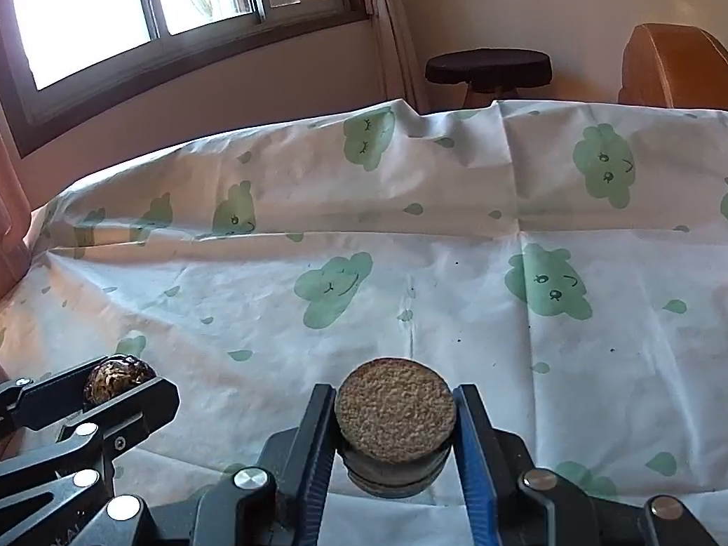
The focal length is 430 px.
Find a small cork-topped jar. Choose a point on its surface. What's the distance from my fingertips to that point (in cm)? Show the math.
Where the fingertips would meet: pixel (394, 404), depth: about 12.9 cm
Small cork-topped jar: pixel (395, 411), depth: about 10.5 cm
Ahead = object depth - fingertip depth = 10.5 - 12.9 = -2.4 cm
Right of the fingertips: about 0.0 cm
Down from the fingertips: about -0.5 cm
Distance = sqrt(ahead^2 + right^2 + down^2) = sqrt((-2.4)^2 + 0.0^2 + (-0.5)^2) = 2.5 cm
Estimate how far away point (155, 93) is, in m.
1.15
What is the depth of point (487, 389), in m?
0.18
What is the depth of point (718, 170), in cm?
24.2
